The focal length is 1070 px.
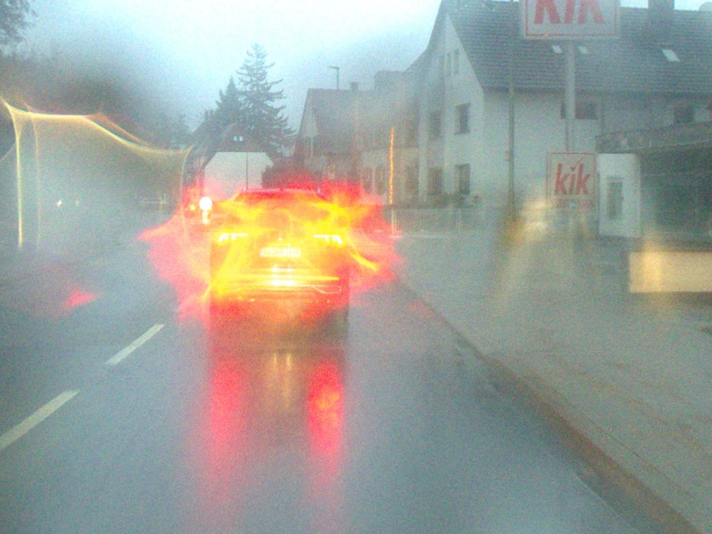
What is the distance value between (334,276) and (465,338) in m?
1.90

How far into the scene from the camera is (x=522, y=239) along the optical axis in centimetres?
2204

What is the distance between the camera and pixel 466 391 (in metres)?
8.58

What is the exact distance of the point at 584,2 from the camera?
70.9ft

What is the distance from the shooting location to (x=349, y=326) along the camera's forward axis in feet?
42.3

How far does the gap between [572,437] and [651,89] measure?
151 feet

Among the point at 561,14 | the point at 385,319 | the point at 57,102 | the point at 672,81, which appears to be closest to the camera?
the point at 385,319

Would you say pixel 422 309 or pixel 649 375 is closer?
pixel 649 375

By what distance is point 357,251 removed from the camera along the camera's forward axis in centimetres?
1301

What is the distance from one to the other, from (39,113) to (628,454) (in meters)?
19.7

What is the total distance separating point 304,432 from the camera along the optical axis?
41.9ft

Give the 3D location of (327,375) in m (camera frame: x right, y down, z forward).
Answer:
(-0.34, 1.24, 12.90)

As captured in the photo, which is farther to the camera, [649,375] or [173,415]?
[649,375]

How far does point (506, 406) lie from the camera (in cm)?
812

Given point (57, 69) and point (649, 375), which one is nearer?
point (649, 375)

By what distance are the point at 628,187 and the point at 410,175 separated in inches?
1087

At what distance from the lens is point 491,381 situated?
30.1 ft

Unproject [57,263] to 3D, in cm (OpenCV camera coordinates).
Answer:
(-679, -8, 2404)

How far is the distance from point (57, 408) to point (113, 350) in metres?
2.68

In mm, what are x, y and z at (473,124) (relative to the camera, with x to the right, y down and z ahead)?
(5569, -6444, 50492)

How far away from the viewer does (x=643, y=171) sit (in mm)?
38449

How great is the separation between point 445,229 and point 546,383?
35.5m

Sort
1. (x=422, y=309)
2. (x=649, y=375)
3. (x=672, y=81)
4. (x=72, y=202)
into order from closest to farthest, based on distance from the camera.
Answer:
1. (x=649, y=375)
2. (x=422, y=309)
3. (x=672, y=81)
4. (x=72, y=202)
